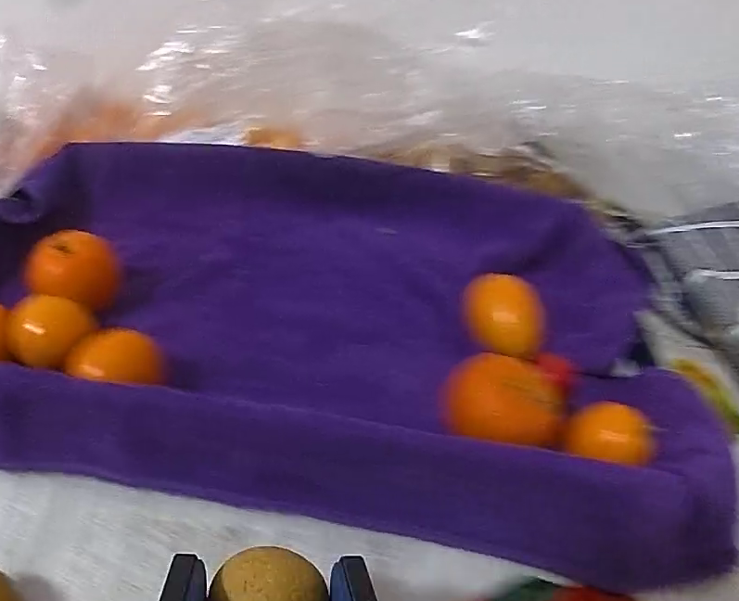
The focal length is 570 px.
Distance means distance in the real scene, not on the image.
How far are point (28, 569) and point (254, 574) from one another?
0.100m

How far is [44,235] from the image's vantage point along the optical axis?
0.911 ft

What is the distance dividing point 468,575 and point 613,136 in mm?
268

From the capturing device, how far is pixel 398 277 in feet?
0.945

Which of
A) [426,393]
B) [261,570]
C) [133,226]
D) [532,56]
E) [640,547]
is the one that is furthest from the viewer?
[532,56]

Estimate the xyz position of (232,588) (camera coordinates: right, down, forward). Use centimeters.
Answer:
(-2.5, 5.4, 9.6)

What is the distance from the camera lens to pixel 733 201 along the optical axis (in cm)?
36.3

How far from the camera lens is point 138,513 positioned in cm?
16.6

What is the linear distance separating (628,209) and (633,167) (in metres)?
0.047

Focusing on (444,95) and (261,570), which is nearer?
(261,570)

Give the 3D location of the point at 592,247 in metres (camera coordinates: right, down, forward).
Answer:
(0.124, -0.034, 0.301)

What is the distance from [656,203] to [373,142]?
0.216 m

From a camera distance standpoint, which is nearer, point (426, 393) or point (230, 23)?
point (426, 393)

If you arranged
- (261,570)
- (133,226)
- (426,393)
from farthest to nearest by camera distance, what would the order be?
1. (133,226)
2. (426,393)
3. (261,570)

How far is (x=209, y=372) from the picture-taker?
0.217m

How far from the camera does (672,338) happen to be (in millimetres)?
305

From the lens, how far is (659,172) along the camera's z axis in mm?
357

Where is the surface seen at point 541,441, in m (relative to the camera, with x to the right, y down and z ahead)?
(0.061, 0.046, 0.188)

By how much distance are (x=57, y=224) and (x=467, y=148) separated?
0.243 m

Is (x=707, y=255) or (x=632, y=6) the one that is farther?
(x=632, y=6)

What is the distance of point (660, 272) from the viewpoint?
336 millimetres

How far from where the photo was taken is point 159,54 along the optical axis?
36.3cm

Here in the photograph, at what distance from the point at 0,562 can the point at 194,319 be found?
13.2 centimetres
